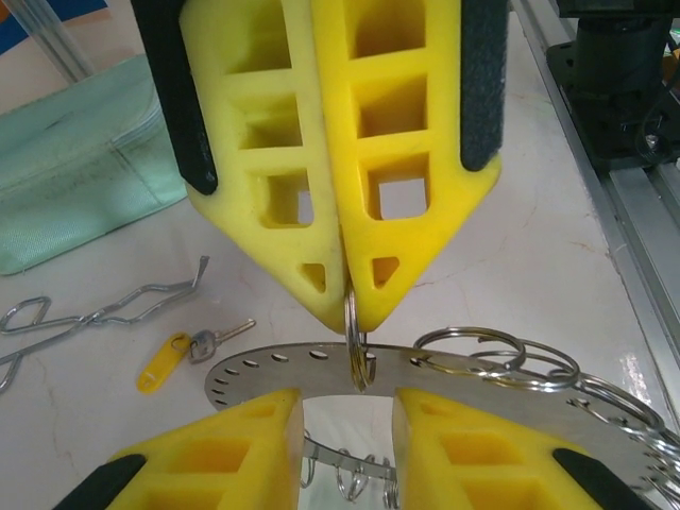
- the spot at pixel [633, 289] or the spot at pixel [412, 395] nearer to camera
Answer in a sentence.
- Looking at the spot at pixel [633, 289] and the spot at pixel [412, 395], what sits nearer the lens is the spot at pixel [412, 395].
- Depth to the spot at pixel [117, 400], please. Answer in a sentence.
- The estimated depth of the spot at pixel [117, 400] from the camera is 29.2cm.
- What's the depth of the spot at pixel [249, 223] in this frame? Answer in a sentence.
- The range from the camera to the spot at pixel [249, 223] is 7.0cm.
